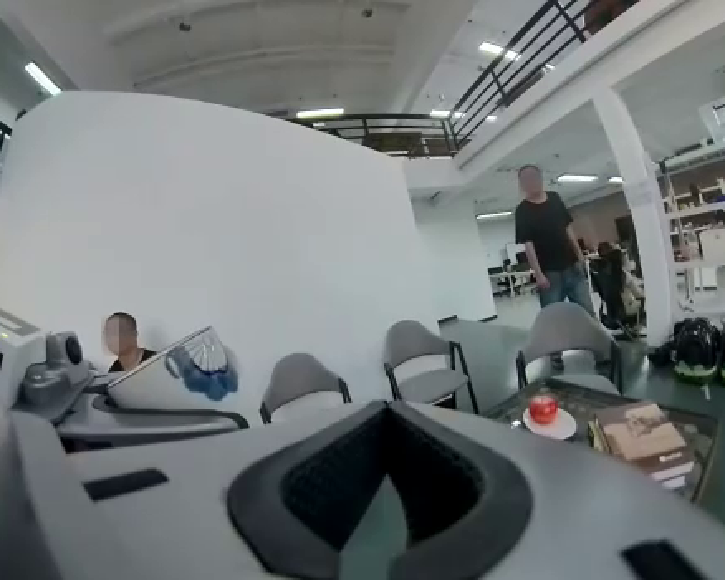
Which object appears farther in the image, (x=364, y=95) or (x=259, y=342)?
(x=364, y=95)

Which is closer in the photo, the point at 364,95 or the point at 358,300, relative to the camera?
the point at 358,300

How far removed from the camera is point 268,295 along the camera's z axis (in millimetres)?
1590

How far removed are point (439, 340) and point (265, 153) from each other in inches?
71.19

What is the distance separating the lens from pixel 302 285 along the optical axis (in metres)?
1.640

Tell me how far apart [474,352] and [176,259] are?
344.5cm

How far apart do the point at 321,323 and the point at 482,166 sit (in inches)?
122.54

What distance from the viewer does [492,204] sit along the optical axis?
5279mm

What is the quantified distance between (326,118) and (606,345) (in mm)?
4141

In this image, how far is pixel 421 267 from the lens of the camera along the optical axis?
1.840 meters

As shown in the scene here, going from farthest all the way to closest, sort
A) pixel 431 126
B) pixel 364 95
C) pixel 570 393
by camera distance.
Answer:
pixel 364 95
pixel 431 126
pixel 570 393

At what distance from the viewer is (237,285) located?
60.85 inches

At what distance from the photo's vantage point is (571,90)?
4.876 ft

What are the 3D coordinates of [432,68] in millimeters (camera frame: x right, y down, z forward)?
(1285, -4260, 3732)

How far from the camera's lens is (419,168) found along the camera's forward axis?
3.418 metres

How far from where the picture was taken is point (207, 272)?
150.2 cm

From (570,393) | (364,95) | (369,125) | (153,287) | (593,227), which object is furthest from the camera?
(364,95)

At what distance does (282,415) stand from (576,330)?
1856 mm

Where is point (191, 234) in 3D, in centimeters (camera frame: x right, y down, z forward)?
(-114.1, -36.1, 148.0)

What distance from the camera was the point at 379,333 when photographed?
5.740 feet

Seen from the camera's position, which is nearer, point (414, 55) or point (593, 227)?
point (414, 55)

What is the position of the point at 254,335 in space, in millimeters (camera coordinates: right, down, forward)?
(-706, 296, 1559)

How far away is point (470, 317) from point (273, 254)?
4.486 meters
